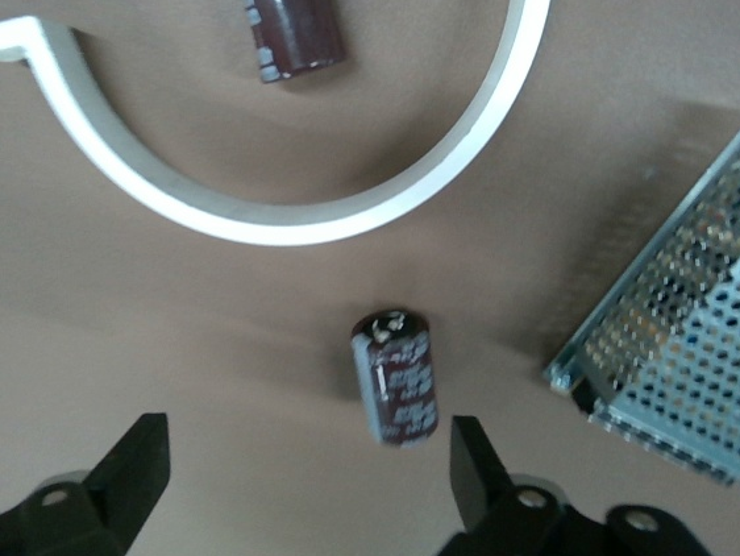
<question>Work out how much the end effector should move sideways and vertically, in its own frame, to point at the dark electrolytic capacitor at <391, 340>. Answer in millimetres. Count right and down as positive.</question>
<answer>29, -27</answer>
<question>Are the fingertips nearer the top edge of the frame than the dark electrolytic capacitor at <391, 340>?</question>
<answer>no</answer>
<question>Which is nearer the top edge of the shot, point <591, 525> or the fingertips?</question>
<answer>the fingertips</answer>
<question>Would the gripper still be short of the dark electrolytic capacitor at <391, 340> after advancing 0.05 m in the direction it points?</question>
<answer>no</answer>
